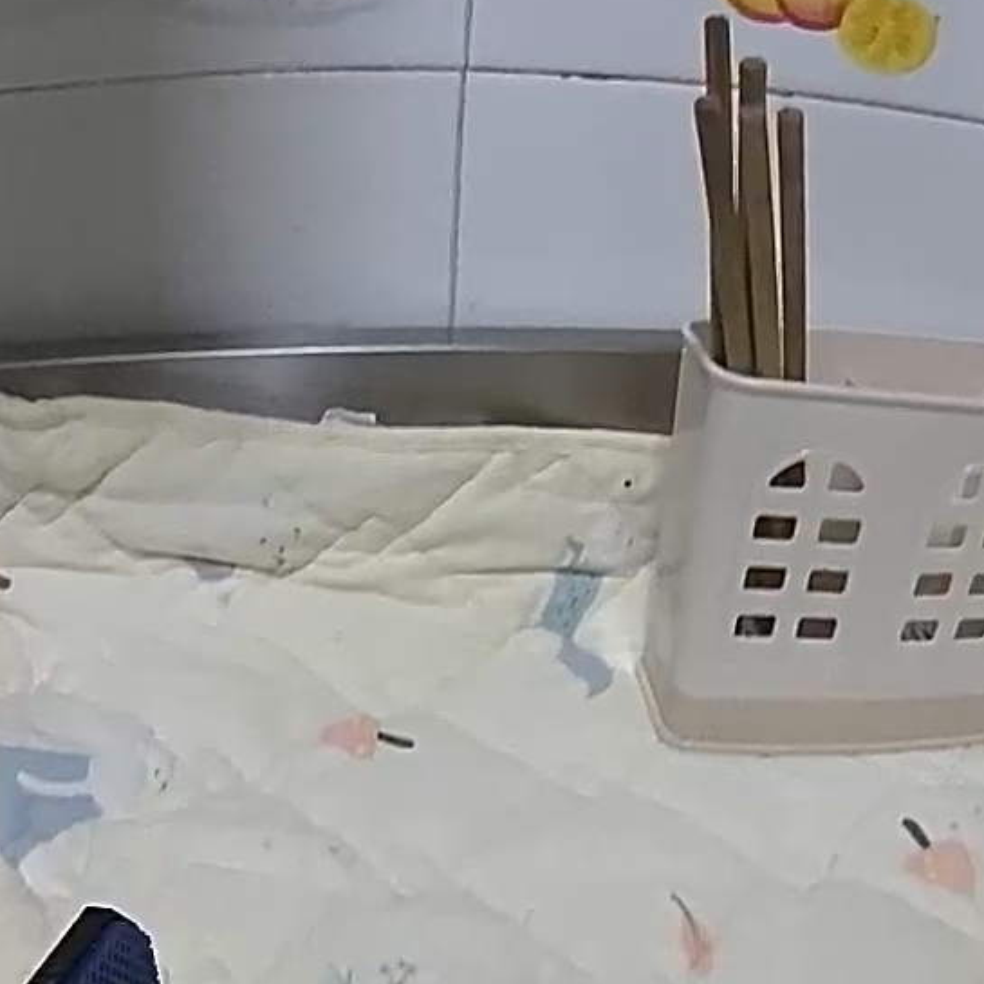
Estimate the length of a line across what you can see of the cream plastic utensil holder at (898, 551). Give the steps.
Physical size ≈ 15.4 cm
Opposite edges: (889, 746), (923, 339)
Size in pixels = √((923 − 889)² + (746 − 339)²) = 408 px
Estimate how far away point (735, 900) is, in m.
0.339
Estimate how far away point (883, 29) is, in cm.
41.7
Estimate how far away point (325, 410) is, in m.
0.423
